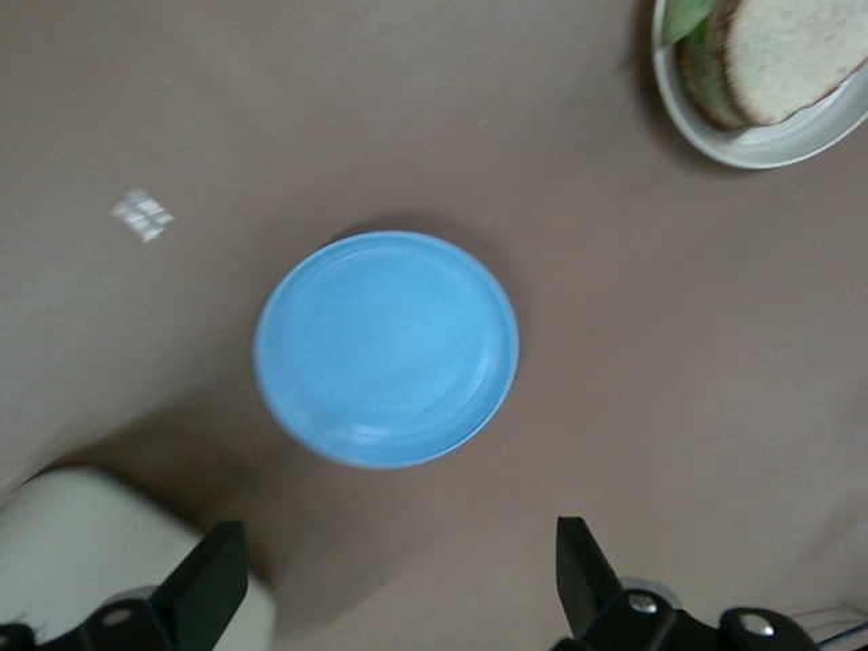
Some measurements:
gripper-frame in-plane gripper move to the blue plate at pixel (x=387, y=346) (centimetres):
3 left, 3 up
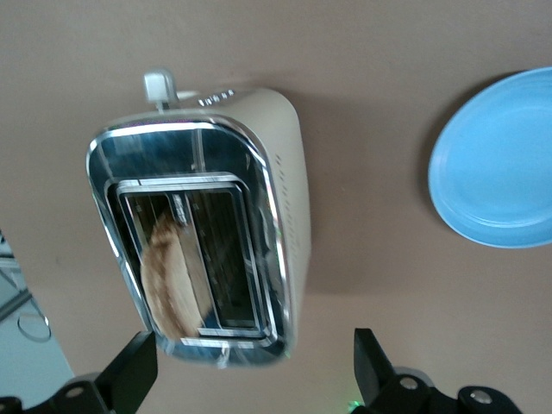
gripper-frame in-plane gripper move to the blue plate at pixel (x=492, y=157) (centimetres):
25 right, 10 up
